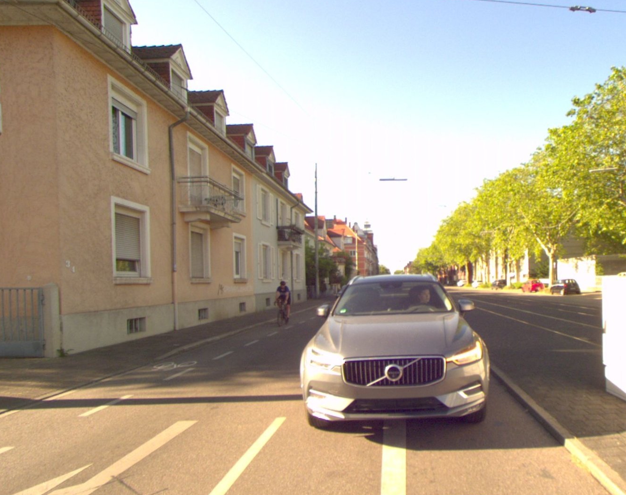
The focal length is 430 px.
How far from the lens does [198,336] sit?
1407cm

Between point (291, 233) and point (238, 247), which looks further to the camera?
point (291, 233)

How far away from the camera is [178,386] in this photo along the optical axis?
303 inches

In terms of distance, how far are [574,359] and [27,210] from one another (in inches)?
460

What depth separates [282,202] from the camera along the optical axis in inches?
1148

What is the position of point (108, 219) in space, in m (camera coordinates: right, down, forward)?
(-5.01, -0.63, 12.17)

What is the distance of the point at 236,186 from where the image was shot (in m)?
21.7

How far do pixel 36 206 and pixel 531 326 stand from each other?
1317 centimetres

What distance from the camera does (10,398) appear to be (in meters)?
7.50

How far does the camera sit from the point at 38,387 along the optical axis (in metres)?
8.14

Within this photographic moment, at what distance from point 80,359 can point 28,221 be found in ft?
10.4

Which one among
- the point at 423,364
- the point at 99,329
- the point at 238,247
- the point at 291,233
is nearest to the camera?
the point at 423,364

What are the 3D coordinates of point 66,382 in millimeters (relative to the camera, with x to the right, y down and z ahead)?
(-4331, 2479, 8536)

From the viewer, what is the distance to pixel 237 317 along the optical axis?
2009cm

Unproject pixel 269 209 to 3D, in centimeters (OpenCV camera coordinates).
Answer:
(-222, -209, 2627)

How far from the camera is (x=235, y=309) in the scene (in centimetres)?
2019

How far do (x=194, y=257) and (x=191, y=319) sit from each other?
2.41m

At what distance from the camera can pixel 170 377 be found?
8.82m

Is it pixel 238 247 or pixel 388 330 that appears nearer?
pixel 388 330

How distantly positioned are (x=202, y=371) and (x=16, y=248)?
5.00 meters

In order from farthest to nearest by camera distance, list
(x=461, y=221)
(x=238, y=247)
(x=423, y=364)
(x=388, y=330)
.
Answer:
(x=461, y=221), (x=238, y=247), (x=388, y=330), (x=423, y=364)

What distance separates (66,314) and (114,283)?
169 cm
